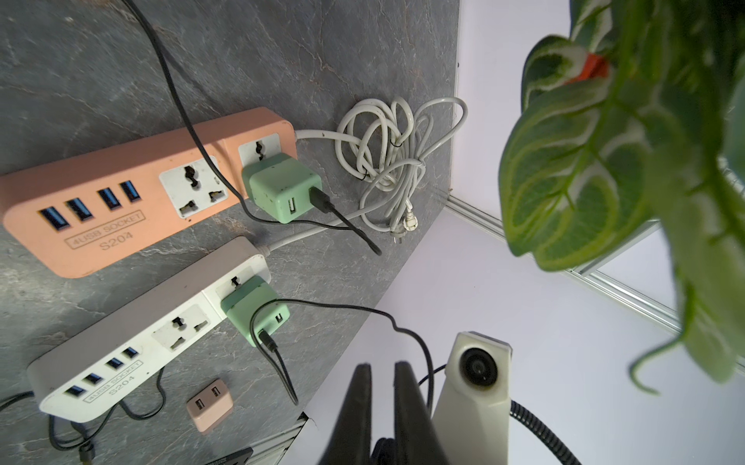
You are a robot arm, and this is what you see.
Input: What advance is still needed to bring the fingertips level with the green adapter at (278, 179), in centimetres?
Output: approx. 11.8 centimetres
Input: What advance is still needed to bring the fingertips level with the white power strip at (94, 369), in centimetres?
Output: approx. 5.5 centimetres
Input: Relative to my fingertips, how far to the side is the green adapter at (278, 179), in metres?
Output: left: 0.069 metres
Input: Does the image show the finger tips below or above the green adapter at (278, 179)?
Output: below
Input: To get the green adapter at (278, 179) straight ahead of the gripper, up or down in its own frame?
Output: up
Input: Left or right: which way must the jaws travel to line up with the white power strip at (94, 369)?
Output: left
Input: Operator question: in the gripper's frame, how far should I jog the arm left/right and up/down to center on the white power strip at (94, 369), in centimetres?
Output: left: 19.0 centimetres, then down: 7.1 centimetres
